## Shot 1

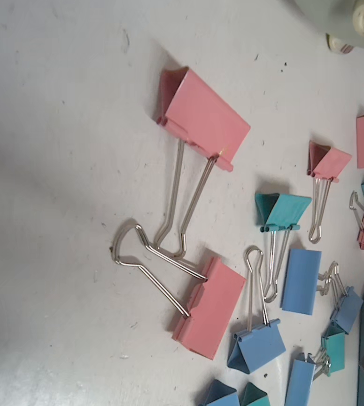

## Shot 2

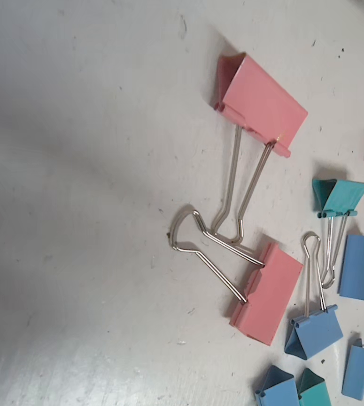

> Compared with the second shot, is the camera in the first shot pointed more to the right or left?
right
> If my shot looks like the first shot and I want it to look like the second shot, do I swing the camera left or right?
left
